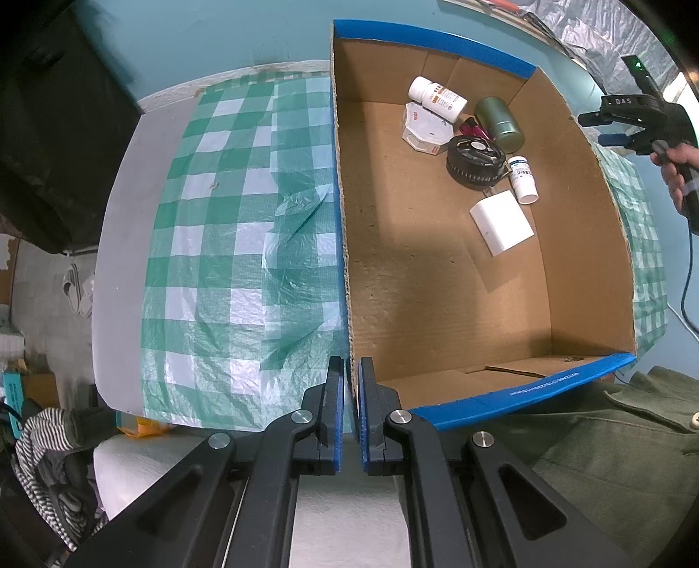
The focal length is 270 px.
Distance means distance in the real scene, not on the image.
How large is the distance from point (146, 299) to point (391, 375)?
239mm

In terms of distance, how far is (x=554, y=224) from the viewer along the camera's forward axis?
0.681 feet

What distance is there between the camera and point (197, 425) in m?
0.193

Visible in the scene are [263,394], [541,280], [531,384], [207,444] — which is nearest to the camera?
[207,444]

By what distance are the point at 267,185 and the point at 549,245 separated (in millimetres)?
292

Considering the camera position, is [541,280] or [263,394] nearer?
[263,394]

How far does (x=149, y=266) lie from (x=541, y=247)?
1.336 feet

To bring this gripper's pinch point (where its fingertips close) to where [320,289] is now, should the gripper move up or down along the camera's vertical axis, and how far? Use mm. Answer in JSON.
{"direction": "up", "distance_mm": 38}

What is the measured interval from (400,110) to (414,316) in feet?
0.758

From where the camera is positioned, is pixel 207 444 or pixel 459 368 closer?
pixel 207 444

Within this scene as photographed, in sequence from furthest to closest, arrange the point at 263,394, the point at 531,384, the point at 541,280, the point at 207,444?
1. the point at 541,280
2. the point at 263,394
3. the point at 531,384
4. the point at 207,444

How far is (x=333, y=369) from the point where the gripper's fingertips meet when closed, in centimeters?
2.0

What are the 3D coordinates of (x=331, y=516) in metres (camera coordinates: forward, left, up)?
(0.431, 0.034, -0.478)

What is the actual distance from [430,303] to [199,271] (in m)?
0.205

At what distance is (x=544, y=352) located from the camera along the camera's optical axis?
0.219m

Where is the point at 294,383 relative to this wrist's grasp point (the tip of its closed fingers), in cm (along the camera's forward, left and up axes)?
(7.5, 4.3, -3.7)

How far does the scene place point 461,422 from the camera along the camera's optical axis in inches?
3.98

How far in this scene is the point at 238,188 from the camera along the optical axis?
0.227 metres

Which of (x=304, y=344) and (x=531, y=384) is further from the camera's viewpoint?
(x=304, y=344)

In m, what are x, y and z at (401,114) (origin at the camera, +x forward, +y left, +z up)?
(0.249, -0.061, 0.203)

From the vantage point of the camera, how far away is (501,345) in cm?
21.8

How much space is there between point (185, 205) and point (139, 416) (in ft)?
0.722

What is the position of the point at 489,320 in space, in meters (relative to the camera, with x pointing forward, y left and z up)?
(0.221, -0.130, -0.023)

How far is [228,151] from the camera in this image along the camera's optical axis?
0.233m

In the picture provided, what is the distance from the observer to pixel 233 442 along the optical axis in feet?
0.214

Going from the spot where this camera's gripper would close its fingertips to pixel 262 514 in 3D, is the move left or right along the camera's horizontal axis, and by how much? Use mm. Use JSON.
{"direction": "left", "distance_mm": 18}

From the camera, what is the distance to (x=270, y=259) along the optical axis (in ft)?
0.717
